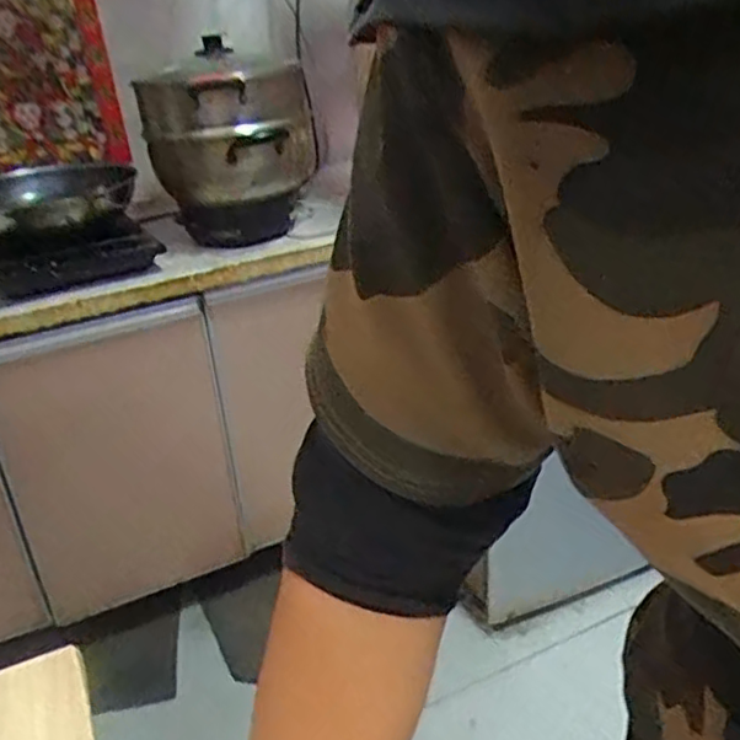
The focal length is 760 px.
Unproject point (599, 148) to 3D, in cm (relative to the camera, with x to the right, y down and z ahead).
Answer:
(5.8, -5.6, 19.3)

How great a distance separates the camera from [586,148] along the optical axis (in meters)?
0.194

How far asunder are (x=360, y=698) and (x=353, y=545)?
0.064 metres

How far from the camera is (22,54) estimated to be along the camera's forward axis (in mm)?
1401

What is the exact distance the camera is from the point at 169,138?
4.272 feet

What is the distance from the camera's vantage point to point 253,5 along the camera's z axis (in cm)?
151.9

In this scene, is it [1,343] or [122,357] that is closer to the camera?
[1,343]

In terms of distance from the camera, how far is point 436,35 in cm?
20.4

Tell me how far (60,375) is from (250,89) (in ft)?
1.986

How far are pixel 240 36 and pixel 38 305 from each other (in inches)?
28.59

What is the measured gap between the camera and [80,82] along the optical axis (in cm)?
150.0

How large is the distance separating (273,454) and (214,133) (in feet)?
2.146

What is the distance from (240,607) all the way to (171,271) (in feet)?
2.347

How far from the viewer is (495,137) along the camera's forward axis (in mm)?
199

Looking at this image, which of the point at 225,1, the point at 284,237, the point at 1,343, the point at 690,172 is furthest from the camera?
the point at 225,1

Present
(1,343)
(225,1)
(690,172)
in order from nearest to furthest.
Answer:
(690,172) < (1,343) < (225,1)

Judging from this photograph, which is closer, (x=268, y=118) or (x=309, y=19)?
(x=268, y=118)

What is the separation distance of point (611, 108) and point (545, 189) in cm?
2.5

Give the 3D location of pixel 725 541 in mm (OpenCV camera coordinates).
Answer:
(98, 47, 210)

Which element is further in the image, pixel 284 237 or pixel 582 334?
pixel 284 237

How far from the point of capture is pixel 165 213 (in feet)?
4.772

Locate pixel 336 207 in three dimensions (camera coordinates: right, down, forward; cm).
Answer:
(-6.9, -33.1, 155.1)

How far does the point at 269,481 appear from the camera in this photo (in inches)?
63.68
